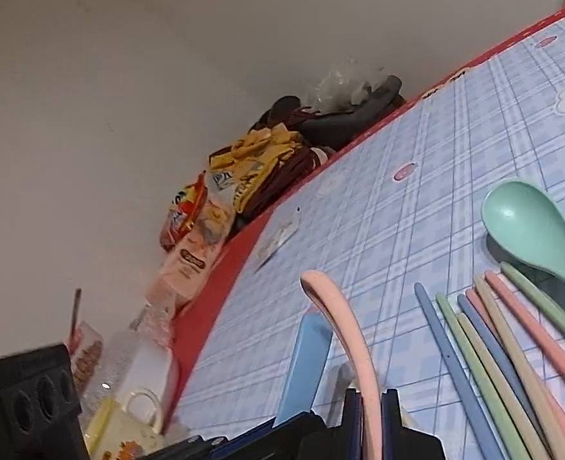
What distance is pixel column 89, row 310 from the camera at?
Around 75.7 cm.
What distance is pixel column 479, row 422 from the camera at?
Around 12.7 cm.
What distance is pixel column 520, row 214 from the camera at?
Around 16.9 cm.
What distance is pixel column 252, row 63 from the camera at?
Around 134.0 cm.
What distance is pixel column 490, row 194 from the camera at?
Around 18.9 cm.
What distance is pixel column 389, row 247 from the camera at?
Around 28.6 cm.
